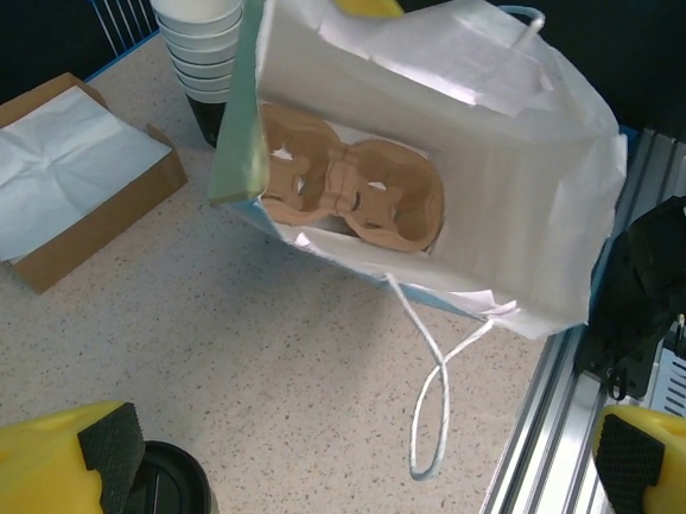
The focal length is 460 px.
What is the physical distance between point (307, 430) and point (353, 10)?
349 mm

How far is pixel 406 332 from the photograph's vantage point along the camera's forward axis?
1.579ft

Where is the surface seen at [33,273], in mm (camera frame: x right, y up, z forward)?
(-311, -17, 471)

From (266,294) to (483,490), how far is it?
28.3 cm

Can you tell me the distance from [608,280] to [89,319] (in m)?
0.56

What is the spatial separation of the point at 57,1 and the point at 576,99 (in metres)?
0.67

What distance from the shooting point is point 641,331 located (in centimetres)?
46.1

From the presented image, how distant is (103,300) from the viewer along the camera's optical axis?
49.1 cm

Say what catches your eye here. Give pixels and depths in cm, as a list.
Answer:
- takeout coffee [167,501]: 29.0 cm

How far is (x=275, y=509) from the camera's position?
39.4cm

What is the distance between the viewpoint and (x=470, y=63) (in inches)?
9.60

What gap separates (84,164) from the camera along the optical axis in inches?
20.85

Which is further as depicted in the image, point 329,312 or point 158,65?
point 158,65

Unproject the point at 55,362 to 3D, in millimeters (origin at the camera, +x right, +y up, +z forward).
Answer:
(-281, -103, 456)

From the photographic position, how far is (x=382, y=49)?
24.5 centimetres

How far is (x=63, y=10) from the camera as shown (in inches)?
24.46

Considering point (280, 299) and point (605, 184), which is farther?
point (280, 299)

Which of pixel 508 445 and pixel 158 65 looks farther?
pixel 158 65
